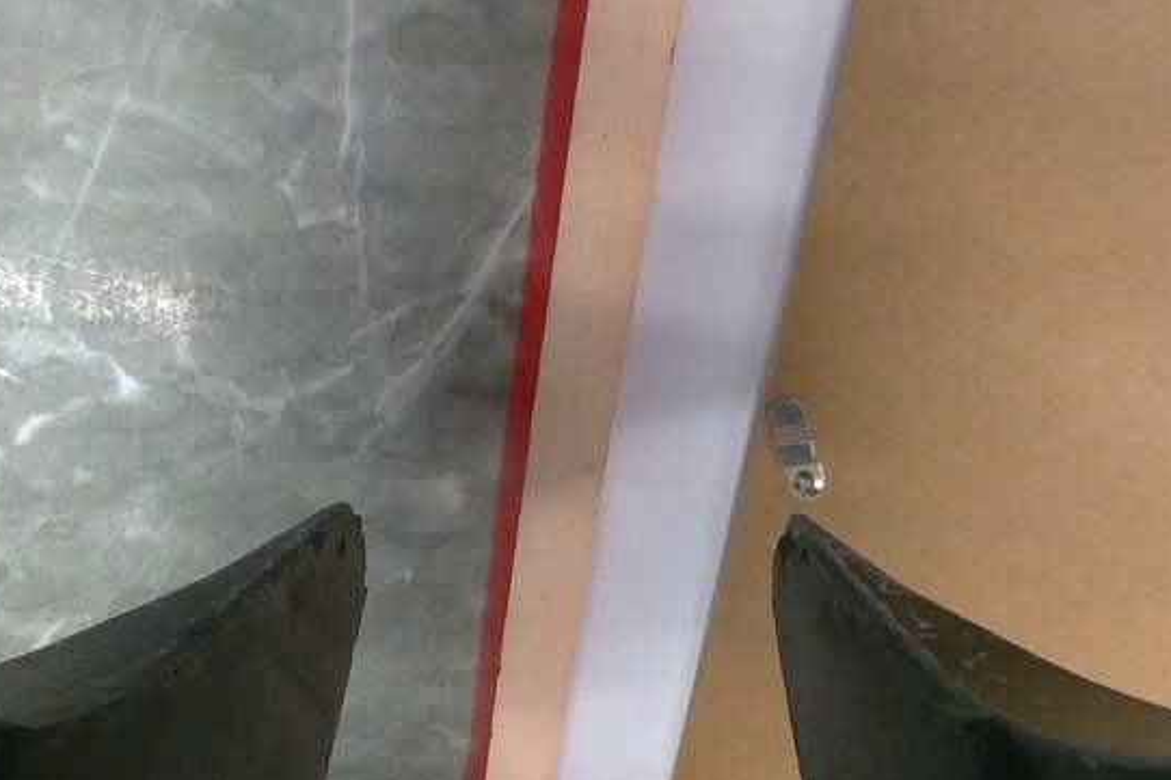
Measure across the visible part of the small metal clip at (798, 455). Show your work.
Actual span ≈ 2.2 cm
Endpoints: (781, 399), (811, 499)
Span in the image = sqrt((811 - 781)^2 + (499 - 399)^2) = 104 px
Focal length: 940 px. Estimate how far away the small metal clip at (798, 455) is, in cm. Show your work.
Depth = focal length * actual span / span in the image = 940 * 2.2 / 104 = 19.9 cm
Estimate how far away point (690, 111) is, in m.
0.170
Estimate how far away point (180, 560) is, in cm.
18.7
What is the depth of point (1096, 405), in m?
0.179
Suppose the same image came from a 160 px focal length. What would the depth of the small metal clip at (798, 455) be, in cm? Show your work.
Depth = focal length * actual span / span in the image = 160 * 2.2 / 104 = 3.4 cm
